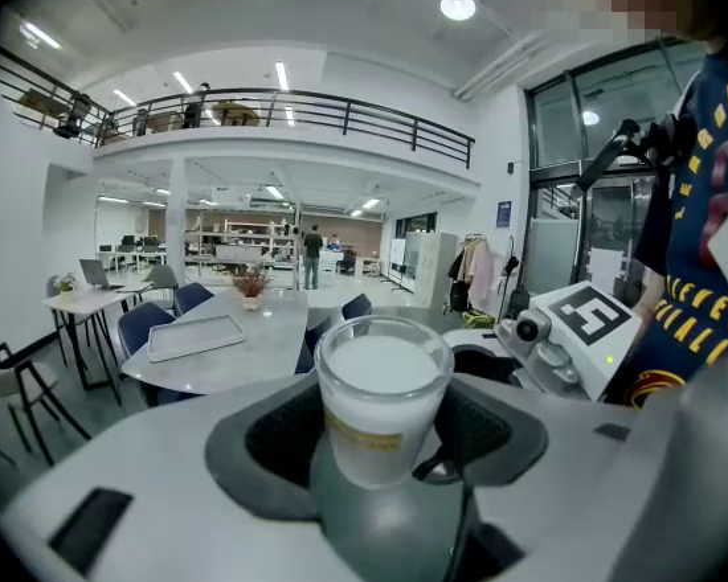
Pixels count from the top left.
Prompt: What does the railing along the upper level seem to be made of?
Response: Dark painted metal

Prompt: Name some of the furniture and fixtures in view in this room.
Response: Tables, chairs, shelves, ceiling lights, a coat rack

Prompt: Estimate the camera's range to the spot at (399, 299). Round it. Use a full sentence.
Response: From where the picture was taken, the spot at (399, 299) is about 5.3m away.

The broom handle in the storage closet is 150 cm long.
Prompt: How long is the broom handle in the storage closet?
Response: 150 cm

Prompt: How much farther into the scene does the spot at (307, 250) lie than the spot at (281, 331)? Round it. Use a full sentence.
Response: The depth offset of the spot at (307, 250) relative to the spot at (281, 331) is 4.4m.

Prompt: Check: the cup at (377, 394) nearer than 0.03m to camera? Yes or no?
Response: No

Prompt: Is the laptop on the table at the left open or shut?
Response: The laptop is open.

